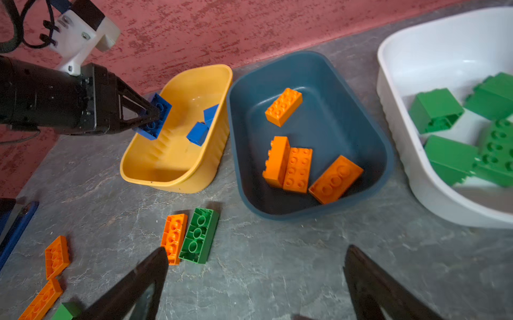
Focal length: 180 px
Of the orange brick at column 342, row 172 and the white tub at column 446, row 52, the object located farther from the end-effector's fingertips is the white tub.
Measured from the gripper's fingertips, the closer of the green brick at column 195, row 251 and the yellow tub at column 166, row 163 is the green brick.
